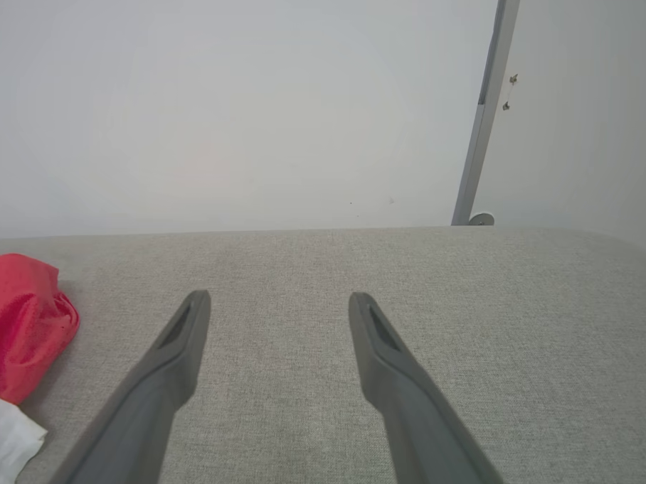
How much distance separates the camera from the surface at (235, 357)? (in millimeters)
Approx. 241 mm
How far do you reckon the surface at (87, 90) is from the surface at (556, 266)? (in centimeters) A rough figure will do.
Approx. 62 cm
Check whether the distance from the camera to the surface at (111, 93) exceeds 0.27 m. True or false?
True
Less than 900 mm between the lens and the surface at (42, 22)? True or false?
True
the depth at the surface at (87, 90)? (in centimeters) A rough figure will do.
Approx. 46 cm
